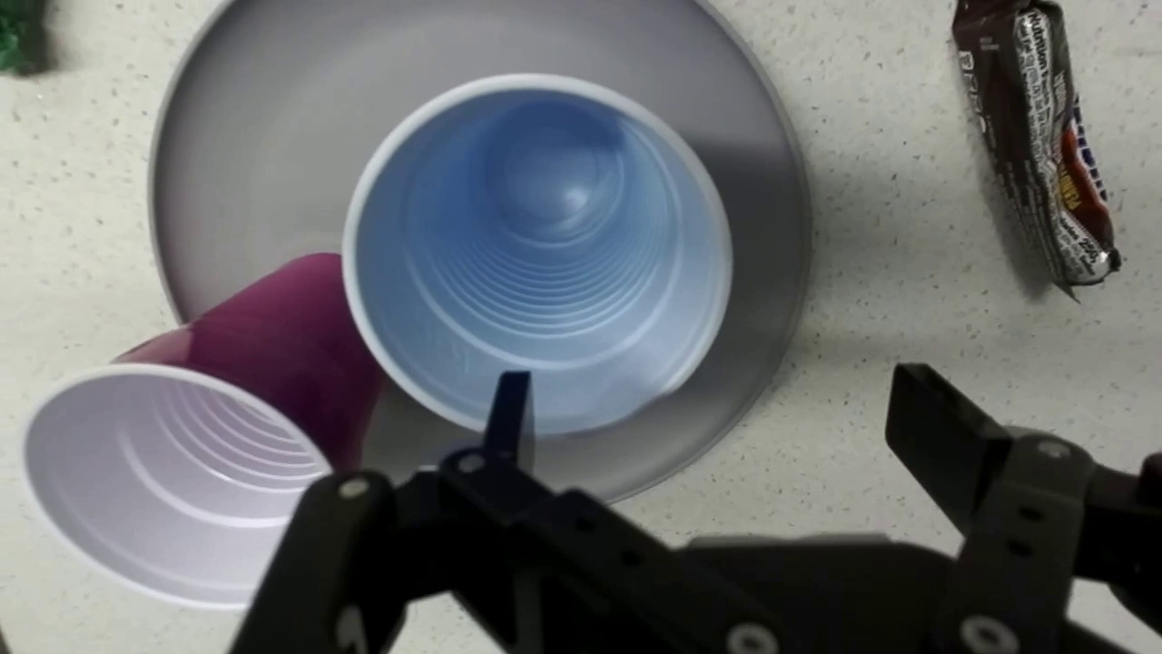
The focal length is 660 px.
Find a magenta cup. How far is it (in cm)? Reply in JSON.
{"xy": [183, 439], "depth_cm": 23.7}
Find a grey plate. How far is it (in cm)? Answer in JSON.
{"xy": [309, 71], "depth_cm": 24.6}
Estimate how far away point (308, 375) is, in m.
0.198
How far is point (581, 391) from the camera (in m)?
0.191
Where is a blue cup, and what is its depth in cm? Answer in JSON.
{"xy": [538, 234], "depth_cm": 27.5}
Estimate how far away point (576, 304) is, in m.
0.229
